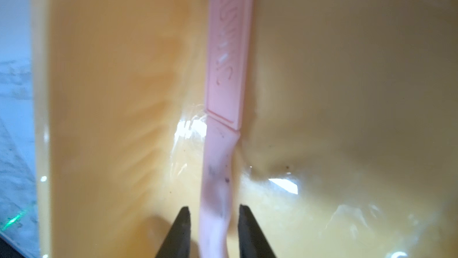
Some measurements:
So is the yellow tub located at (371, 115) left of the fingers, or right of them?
Right.

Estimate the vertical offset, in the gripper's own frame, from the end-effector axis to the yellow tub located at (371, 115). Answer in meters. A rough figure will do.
Up: 0.05 meters.

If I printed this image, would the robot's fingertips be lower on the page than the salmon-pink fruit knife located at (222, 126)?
Yes.

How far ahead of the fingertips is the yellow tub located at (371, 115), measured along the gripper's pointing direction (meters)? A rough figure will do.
Roughly 0.01 meters.

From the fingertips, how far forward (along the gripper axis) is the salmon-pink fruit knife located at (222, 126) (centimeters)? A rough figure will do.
Roughly 2 centimeters.

